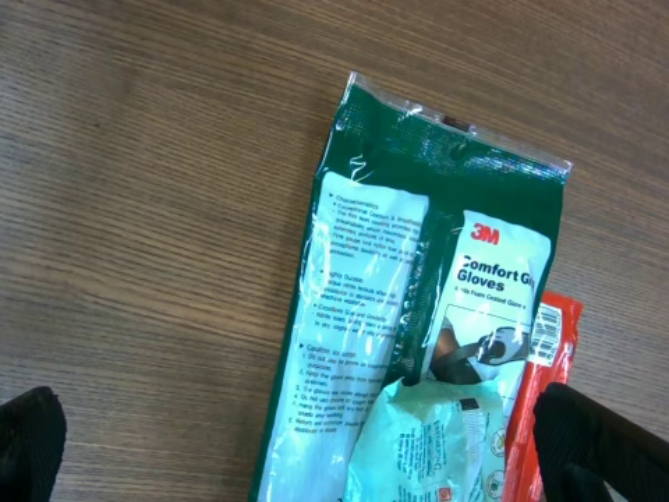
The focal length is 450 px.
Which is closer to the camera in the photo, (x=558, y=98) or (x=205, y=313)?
(x=205, y=313)

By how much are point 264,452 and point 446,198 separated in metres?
0.141

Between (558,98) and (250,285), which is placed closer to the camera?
(250,285)

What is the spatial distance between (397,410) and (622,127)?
215 mm

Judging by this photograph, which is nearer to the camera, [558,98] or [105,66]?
[105,66]

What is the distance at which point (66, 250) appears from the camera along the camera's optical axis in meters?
0.177

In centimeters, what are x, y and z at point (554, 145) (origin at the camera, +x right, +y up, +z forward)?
(12.0, 5.8, 25.6)

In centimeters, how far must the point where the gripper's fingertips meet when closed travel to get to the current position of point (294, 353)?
10.0

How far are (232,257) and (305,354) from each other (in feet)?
0.176

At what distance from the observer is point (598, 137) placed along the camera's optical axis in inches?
10.47

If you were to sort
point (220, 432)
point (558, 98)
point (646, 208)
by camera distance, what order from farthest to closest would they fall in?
point (646, 208), point (558, 98), point (220, 432)

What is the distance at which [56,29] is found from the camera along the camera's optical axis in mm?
174

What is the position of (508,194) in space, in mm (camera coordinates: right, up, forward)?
(86, 28, 232)

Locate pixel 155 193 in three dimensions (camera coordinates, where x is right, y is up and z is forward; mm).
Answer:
(-77, 25, 188)

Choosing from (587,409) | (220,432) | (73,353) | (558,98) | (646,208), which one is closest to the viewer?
(587,409)

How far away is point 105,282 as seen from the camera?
0.598 ft

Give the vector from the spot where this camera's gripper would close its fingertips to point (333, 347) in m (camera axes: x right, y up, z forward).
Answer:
(0.007, -0.008, 0.104)

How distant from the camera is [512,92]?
0.247 m

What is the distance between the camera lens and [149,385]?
0.619 feet

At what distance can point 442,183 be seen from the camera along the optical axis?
21.9 centimetres

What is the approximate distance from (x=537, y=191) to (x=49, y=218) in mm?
230

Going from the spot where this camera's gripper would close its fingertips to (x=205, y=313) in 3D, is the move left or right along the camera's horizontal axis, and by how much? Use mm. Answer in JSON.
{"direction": "left", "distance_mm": 49}

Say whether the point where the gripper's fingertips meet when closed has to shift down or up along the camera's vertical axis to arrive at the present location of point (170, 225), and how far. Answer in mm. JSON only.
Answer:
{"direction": "up", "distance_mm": 45}

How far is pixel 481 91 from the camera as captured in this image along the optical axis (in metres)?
0.241

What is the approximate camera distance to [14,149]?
0.170 metres

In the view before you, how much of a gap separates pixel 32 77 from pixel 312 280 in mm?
141

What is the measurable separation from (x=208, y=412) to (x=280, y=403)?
34 millimetres
